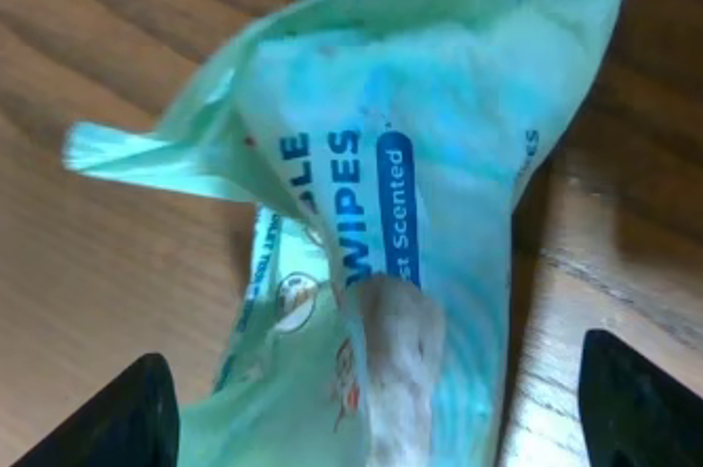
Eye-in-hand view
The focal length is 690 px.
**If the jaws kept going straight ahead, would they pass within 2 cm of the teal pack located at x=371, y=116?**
No

